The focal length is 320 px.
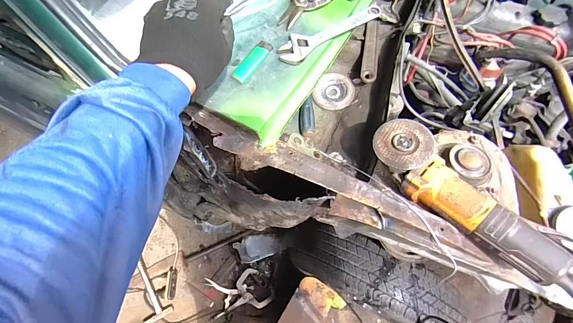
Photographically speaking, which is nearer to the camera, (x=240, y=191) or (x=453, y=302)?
(x=240, y=191)

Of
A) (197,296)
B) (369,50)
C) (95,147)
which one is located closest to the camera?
(95,147)

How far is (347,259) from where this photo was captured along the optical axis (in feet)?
2.726

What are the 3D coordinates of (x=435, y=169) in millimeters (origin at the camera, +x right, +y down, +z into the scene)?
(213, 11, 460)

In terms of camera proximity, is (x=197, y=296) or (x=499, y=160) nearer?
(x=499, y=160)

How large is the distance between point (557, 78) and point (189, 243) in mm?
1402

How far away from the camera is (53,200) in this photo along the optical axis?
21.5 centimetres

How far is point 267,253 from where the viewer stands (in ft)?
4.600

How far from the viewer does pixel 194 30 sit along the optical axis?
1.067 ft

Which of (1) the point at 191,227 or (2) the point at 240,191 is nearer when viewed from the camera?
(2) the point at 240,191

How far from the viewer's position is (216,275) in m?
1.346

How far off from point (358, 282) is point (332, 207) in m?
0.370

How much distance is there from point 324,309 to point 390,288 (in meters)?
0.378

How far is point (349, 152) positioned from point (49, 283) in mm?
469

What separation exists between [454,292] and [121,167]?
34.09 inches

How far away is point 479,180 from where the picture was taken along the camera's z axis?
51.3 centimetres

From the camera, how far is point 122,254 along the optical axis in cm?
25.1

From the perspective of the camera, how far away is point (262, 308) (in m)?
1.298

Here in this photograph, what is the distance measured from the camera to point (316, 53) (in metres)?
0.517

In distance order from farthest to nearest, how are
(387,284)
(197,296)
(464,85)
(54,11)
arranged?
(197,296) → (464,85) → (387,284) → (54,11)

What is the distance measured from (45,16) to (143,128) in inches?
11.45

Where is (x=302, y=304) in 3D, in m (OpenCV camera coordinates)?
(0.053, 0.482, 1.090)

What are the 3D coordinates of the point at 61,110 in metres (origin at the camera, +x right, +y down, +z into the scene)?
(-0.190, -0.043, 0.268)
